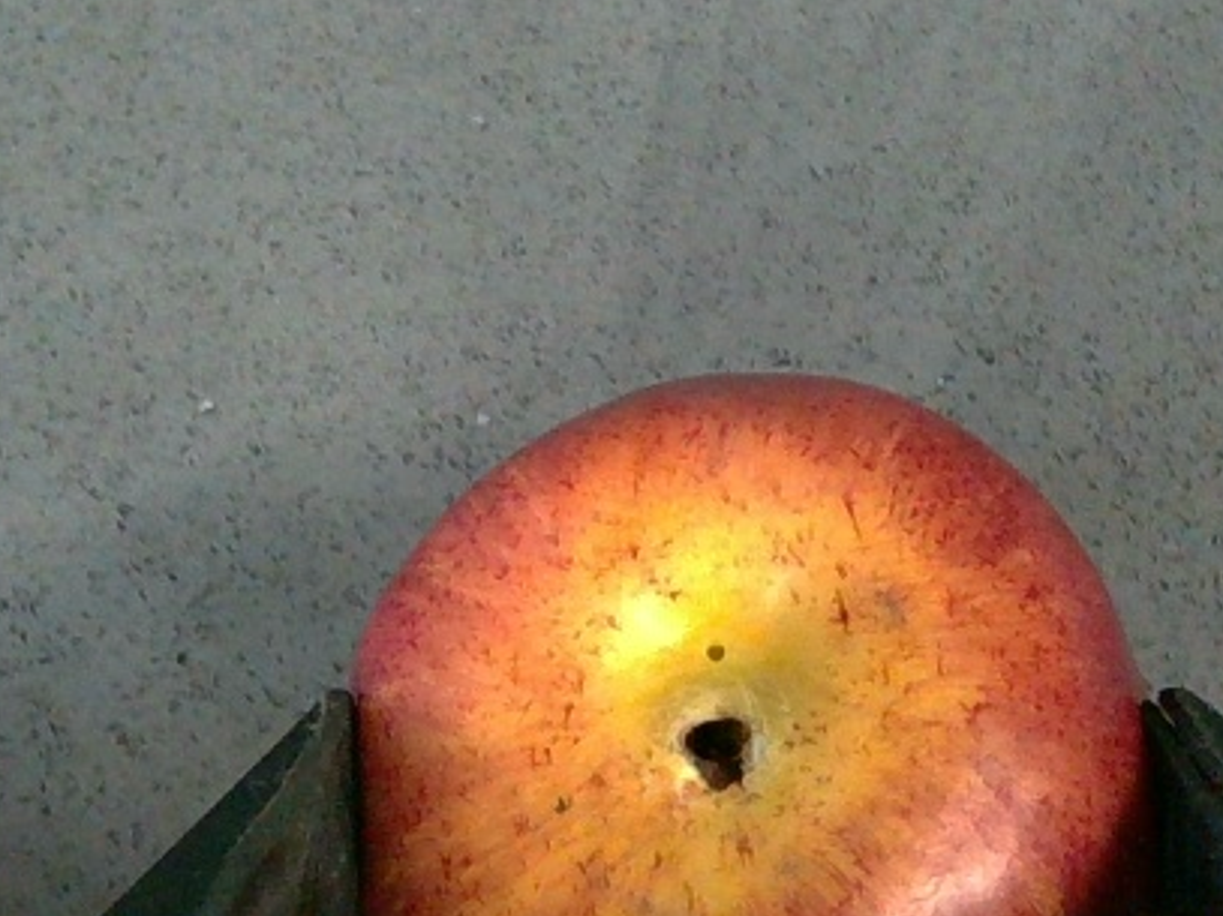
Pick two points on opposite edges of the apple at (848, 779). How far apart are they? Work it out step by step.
True span ≈ 5.8 cm
Opposite edges: (364, 804), (1142, 765)
Span in pixels = √((1142 - 364)² + (804 - 765)²) = 779 px
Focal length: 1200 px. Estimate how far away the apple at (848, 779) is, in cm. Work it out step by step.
Depth = focal length · true span / span in pixels = 1200 · 5.8 / 779 = 8.9 cm
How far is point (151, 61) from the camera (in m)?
0.308
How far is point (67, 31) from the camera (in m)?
0.312
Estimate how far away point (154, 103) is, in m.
0.300
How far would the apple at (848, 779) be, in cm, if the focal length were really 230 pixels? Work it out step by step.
Depth = focal length · true span / span in pixels = 230 · 5.8 / 779 = 1.7 cm
